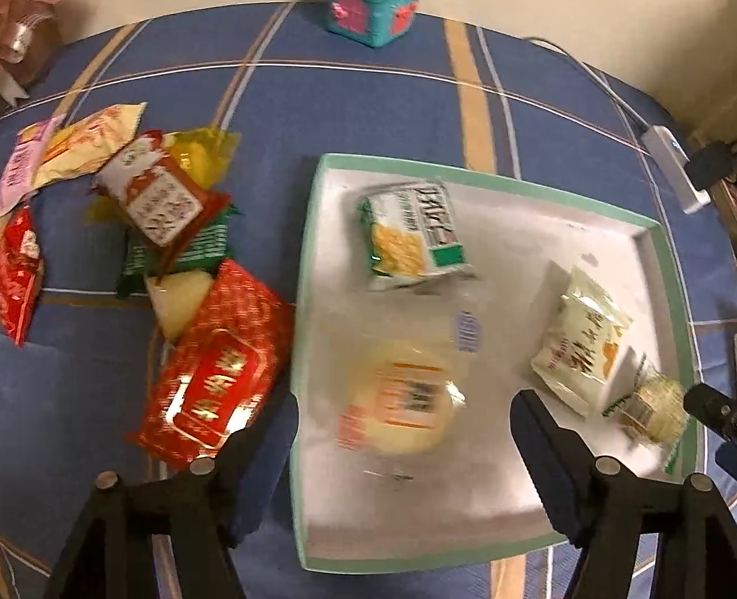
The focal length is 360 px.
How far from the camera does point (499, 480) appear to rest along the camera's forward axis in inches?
7.16

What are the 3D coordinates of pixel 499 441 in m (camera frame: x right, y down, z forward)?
(0.076, 0.085, 0.189)

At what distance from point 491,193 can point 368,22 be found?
21.6cm

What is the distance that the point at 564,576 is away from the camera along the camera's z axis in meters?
0.16

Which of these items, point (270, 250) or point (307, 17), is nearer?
point (270, 250)

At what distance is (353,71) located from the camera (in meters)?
0.28

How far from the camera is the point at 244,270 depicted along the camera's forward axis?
0.19 metres

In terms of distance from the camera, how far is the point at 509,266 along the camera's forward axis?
0.745 ft

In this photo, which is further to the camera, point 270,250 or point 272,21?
point 272,21

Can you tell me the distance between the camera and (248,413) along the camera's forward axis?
0.567ft

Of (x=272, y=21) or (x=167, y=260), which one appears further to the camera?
(x=272, y=21)

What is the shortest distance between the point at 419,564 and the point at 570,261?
0.747ft

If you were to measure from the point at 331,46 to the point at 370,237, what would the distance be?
0.782 feet

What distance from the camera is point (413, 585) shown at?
0.509 ft

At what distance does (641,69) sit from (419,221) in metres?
0.52

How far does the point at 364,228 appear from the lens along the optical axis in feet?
0.69

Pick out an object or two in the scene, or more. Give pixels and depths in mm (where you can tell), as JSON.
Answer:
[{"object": "teal cube", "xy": [375, 0], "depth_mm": 239}, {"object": "cream packet", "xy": [583, 344], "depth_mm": 194}, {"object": "green-white packet", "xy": [415, 234], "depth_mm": 195}, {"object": "clear-wrapped pale bun", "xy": [403, 397]}, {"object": "red packet", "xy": [218, 374], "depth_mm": 169}]

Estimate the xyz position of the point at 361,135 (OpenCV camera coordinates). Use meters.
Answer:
(-0.007, -0.123, 0.248)
